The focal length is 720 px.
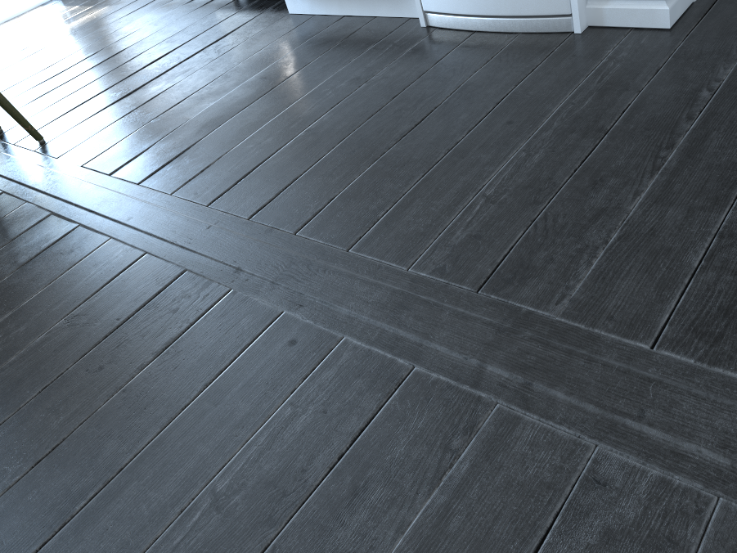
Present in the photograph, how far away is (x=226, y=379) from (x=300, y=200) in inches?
23.0

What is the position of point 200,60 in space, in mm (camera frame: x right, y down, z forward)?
(-695, -892, 2898)

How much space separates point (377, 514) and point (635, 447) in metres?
0.39

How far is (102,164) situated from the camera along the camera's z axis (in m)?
2.35

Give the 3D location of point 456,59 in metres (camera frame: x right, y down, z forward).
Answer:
(0.29, -0.70, 2.25)

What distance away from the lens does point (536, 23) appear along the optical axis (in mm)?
2226

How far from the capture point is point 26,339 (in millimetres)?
1704

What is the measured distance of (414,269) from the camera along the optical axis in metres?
1.53

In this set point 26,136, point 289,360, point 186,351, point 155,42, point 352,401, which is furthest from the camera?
point 155,42

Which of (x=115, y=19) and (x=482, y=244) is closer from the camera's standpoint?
(x=482, y=244)

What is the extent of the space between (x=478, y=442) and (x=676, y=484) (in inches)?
11.3

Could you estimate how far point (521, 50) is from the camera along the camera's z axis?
7.17 feet

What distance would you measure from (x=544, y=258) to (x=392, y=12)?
1.60 metres

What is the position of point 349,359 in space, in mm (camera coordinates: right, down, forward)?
(-35, 153, 1378)

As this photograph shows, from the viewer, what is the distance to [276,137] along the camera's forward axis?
2166mm

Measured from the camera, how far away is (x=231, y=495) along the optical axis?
122 cm

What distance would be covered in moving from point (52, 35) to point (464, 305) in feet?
11.1

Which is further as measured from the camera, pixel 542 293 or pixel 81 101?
pixel 81 101

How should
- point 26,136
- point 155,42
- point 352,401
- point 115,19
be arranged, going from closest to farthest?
1. point 352,401
2. point 26,136
3. point 155,42
4. point 115,19

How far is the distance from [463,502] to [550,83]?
129 cm

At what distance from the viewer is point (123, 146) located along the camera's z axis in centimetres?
242

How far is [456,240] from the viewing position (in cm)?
156

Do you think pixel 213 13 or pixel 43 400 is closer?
pixel 43 400
